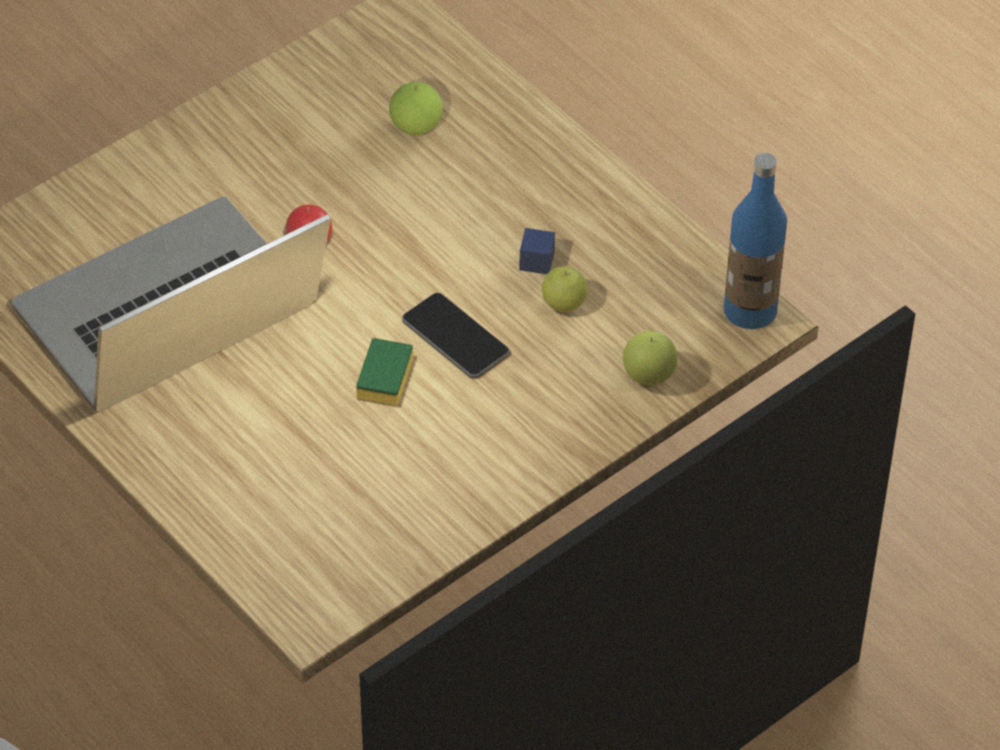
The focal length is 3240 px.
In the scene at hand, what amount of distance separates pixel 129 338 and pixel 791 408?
2.887 ft

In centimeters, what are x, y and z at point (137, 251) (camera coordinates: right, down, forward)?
(-51.5, -17.6, 460.2)

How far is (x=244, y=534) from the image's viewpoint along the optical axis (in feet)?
14.095

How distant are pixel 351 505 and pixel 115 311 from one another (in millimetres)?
473

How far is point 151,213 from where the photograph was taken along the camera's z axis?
466.5 cm

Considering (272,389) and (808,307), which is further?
(808,307)

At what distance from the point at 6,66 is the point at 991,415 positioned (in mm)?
1859

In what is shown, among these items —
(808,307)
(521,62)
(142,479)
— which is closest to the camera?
(142,479)

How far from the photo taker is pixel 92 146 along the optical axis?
18.559 ft

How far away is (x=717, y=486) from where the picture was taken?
167.79 inches

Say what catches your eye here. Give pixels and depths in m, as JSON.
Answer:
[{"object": "sponge", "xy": [384, 372], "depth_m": 4.440}, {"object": "bottle", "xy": [756, 251], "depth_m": 4.409}]

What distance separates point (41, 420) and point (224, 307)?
958 millimetres

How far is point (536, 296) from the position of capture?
4570 mm

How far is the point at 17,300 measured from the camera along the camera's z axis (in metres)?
4.541

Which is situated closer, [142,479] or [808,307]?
[142,479]

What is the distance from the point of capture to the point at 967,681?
4947 mm

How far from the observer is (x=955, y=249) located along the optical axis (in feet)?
18.101

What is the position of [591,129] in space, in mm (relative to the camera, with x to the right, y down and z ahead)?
(160, -431, 5693)
